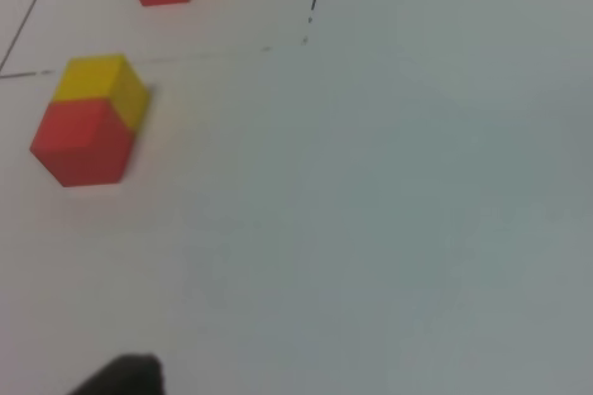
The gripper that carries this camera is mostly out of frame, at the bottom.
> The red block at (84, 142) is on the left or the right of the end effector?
Left, I think.
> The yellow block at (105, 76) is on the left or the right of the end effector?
Left, I think.
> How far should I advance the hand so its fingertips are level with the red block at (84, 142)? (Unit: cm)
That'd be 35.0 cm.
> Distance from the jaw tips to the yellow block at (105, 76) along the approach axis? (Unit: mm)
392 mm from the fingertips.
